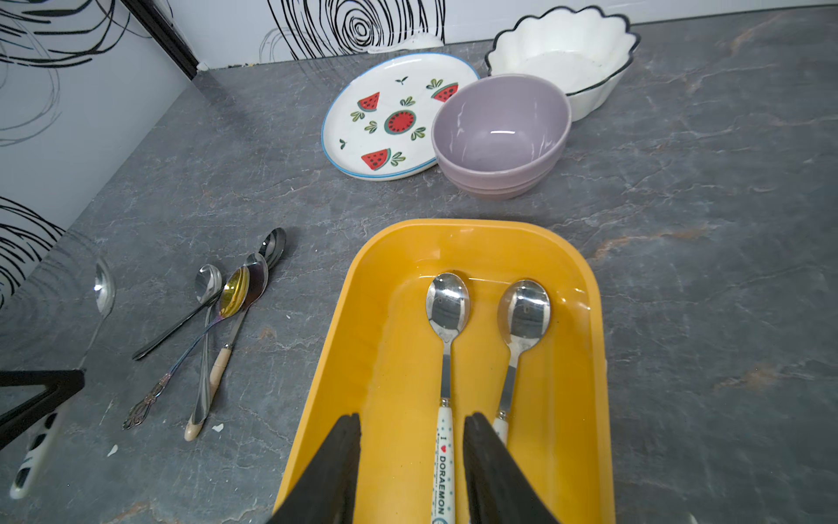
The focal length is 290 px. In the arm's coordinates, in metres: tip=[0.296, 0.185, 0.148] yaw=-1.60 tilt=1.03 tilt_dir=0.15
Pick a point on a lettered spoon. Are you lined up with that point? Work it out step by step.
Lettered spoon: pixel (447, 304)
Going straight down, the gripper lands at: (465, 440)
Offset right in the image: about -0.005 m
Offset up in the image: about 0.089 m
Image right, in the arm's axes = (cos(yaw), sin(yaw)) = (cos(-1.60), sin(-1.60)) = (-0.029, -1.000)
Image up, in the arm's axes = (-sin(yaw), cos(yaw)) = (1.000, -0.029)
Move = offset right * image right + offset up * image up = -0.005 * (-0.029, -1.000) + 0.089 * (1.000, -0.029) = (0.089, 0.002) m
Goal = tip + move = (0.296, 0.185) + (0.089, 0.002) = (0.385, 0.187) m
Distance to move = sqrt(0.089^2 + 0.002^2) = 0.089 m
Lined up (within 0.02 m)? 0.089 >= 0.02, so no
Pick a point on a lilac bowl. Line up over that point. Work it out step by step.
Lilac bowl: pixel (499, 131)
Going straight down, the gripper lands at: (465, 440)
Offset right in the image: about 0.059 m
Offset up in the image: about 0.249 m
Image right, in the arm's axes = (cos(yaw), sin(yaw)) = (cos(-1.60), sin(-1.60)) = (-0.029, -1.000)
Image up, in the arm's axes = (-sin(yaw), cos(yaw)) = (1.000, -0.029)
Move = offset right * image right + offset up * image up = 0.059 * (-0.029, -1.000) + 0.249 * (1.000, -0.029) = (0.247, -0.066) m
Goal = tip + move = (0.296, 0.185) + (0.247, -0.066) = (0.543, 0.119) m
Distance to move = sqrt(0.247^2 + (-0.066)^2) = 0.256 m
Lined up before moving (within 0.02 m)? 0.256 >= 0.02, so no
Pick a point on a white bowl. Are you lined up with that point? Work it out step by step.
White bowl: pixel (562, 55)
Going straight down, the gripper lands at: (465, 440)
Offset right in the image: about 0.146 m
Offset up in the image: about 0.364 m
Image right, in the arm's axes = (cos(yaw), sin(yaw)) = (cos(-1.60), sin(-1.60)) = (-0.029, -1.000)
Image up, in the arm's axes = (-sin(yaw), cos(yaw)) = (1.000, -0.029)
Move = offset right * image right + offset up * image up = 0.146 * (-0.029, -1.000) + 0.364 * (1.000, -0.029) = (0.360, -0.157) m
Goal = tip + move = (0.296, 0.185) + (0.360, -0.157) = (0.656, 0.028) m
Distance to move = sqrt(0.360^2 + (-0.157)^2) = 0.393 m
Lined up (within 0.02 m)? 0.393 >= 0.02, so no
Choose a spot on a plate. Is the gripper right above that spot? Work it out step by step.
Plate: pixel (385, 118)
Going straight down, the gripper lands at: (465, 440)
Offset right in the image: about -0.072 m
Offset up in the image: about 0.340 m
Image right, in the arm's axes = (cos(yaw), sin(yaw)) = (cos(-1.60), sin(-1.60)) = (-0.029, -1.000)
Image up, in the arm's axes = (-sin(yaw), cos(yaw)) = (1.000, -0.029)
Move = offset right * image right + offset up * image up = -0.072 * (-0.029, -1.000) + 0.340 * (1.000, -0.029) = (0.342, 0.062) m
Goal = tip + move = (0.296, 0.185) + (0.342, 0.062) = (0.638, 0.247) m
Distance to move = sqrt(0.342^2 + 0.062^2) = 0.348 m
Lined up (within 0.02 m)? 0.348 >= 0.02, so no
